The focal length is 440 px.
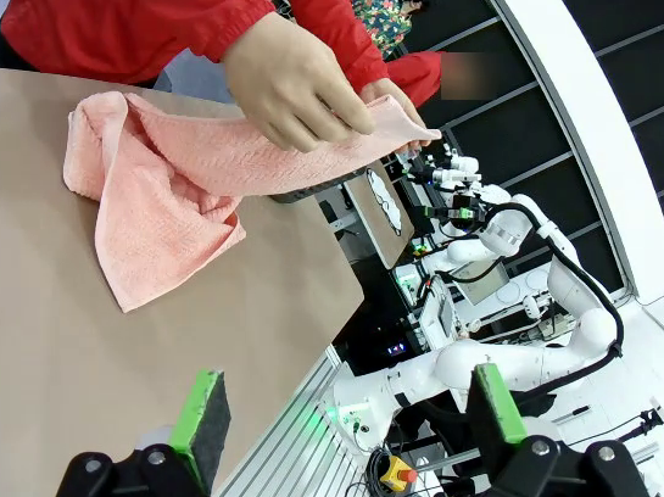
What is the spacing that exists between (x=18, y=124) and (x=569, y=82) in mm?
4619

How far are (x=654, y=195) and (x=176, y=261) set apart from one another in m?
4.805

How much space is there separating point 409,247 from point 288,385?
6.521 ft

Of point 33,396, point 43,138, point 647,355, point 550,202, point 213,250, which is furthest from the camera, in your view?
point 550,202

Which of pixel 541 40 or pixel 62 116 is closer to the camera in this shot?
pixel 62 116

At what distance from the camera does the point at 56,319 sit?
388mm

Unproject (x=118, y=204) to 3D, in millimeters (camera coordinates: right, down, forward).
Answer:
(-265, -56, 505)

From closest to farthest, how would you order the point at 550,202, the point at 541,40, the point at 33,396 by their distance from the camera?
the point at 33,396 < the point at 541,40 < the point at 550,202

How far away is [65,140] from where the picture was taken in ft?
1.596

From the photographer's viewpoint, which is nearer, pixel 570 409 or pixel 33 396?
pixel 33 396

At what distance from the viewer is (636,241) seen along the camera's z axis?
390.3 cm

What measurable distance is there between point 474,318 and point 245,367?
281.0 centimetres

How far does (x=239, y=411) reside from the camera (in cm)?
57.8

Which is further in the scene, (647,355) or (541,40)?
(541,40)

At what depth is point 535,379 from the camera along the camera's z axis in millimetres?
931

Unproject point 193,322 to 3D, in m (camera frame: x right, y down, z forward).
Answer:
(-0.191, 0.100, 0.580)

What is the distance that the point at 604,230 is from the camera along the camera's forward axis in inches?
169.45

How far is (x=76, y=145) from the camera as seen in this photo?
0.478 metres

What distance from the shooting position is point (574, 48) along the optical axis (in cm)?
367.9

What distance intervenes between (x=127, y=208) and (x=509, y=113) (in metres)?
4.611

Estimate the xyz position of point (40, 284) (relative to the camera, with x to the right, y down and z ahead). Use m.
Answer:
(-0.300, 0.035, 0.386)

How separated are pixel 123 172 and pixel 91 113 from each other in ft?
0.296

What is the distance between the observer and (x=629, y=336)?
3670 millimetres
